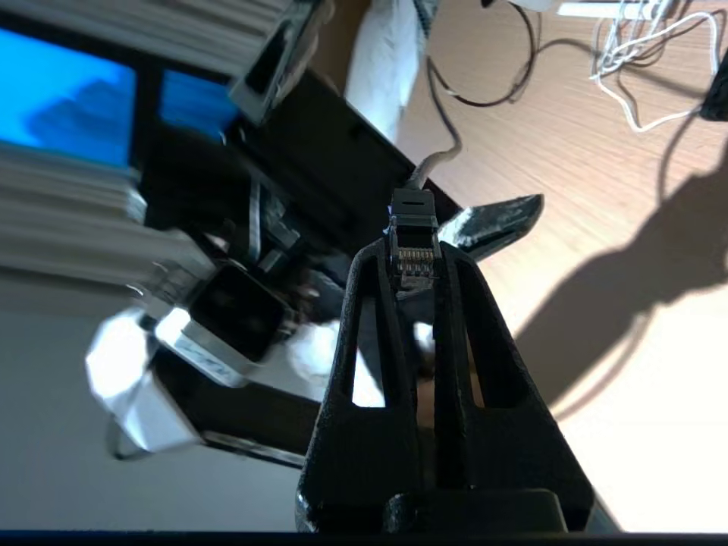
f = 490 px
depth from camera for the spot at 293,120
I need it in cm. Just the number.
Answer: 21.6
depth from camera for the spot at 572,375
I need it in cm. Just the number.
Answer: 49.6
depth from camera for the spot at 685,405
I need it in cm. Just the number.
Answer: 37.8
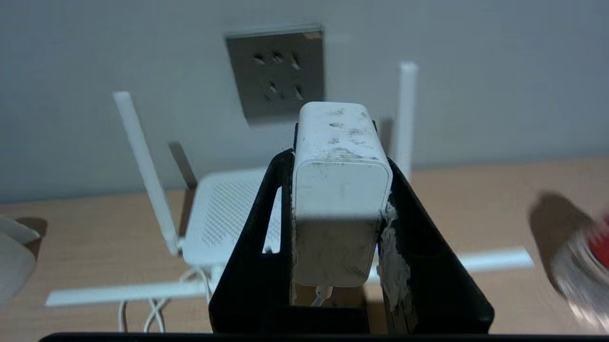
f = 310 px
depth from camera for the socket seen at 276,76
I need it in cm. Just the number.
Answer: 28.1
depth from camera for the spot at 229,205
I need it in cm. Just the number.
Answer: 33.4
depth from camera for the spot at 510,174
I need it in cm. Just the number.
Answer: 38.8
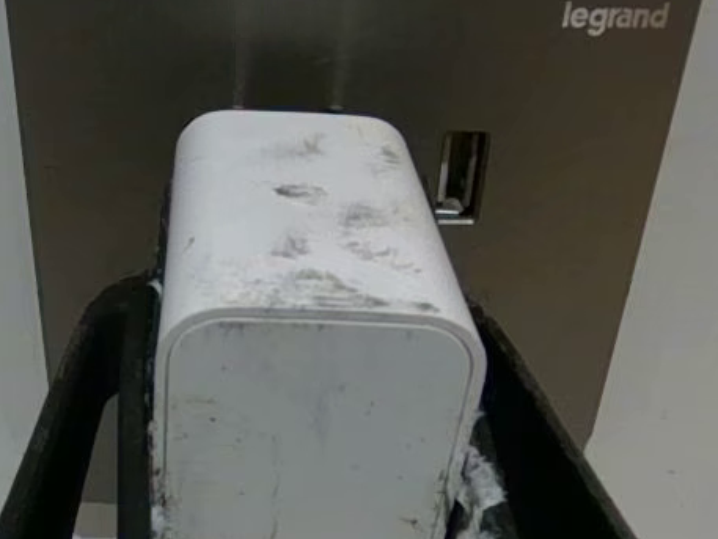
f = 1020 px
depth from camera for the wall socket seen at 571,110
I need it in cm. Just the number.
Answer: 13.6
depth from camera for the adapter seen at 315,472
I need it in cm. Just the number.
Answer: 9.7
depth from camera for the spot at 30,305
I need it in cm. Just the number.
Answer: 15.2
